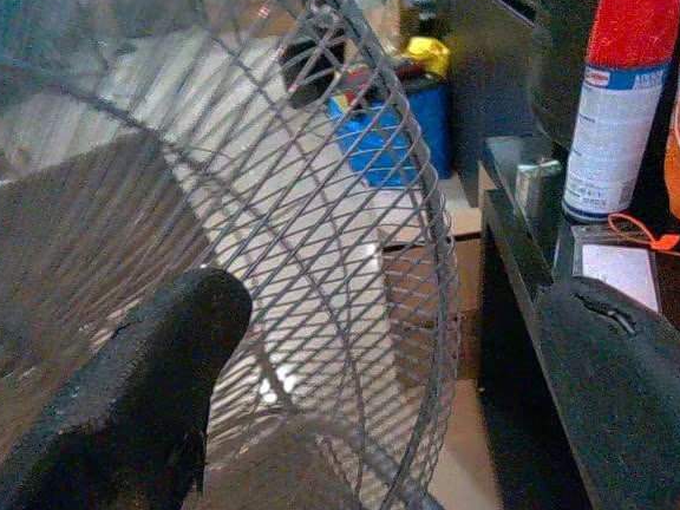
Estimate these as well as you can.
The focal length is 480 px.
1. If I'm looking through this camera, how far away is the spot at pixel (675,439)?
6.0 centimetres
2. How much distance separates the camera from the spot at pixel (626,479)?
6.9 centimetres
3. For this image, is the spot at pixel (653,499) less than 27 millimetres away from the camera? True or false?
false
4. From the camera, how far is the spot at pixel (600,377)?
7.7 centimetres
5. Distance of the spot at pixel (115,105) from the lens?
14.9 centimetres
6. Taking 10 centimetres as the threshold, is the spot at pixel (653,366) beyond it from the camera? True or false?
false
